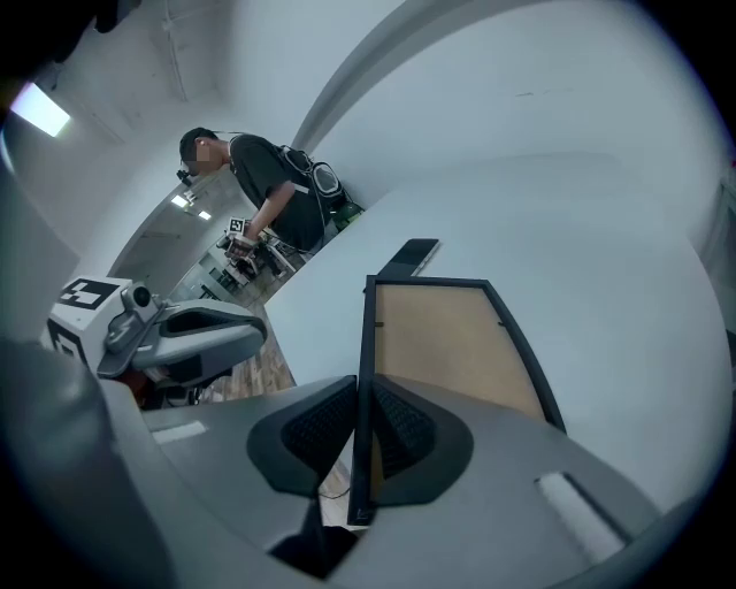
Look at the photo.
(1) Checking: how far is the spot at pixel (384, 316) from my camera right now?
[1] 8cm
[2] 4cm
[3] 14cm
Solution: [3] 14cm
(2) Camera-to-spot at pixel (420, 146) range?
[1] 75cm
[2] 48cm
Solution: [1] 75cm
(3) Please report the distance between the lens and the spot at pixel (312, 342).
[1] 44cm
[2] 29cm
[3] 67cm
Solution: [2] 29cm
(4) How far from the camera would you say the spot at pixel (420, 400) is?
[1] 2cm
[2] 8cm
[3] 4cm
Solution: [2] 8cm
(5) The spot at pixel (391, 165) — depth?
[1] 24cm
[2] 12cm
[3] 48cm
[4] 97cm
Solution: [4] 97cm
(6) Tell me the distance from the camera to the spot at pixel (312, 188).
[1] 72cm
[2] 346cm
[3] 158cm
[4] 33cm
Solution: [1] 72cm
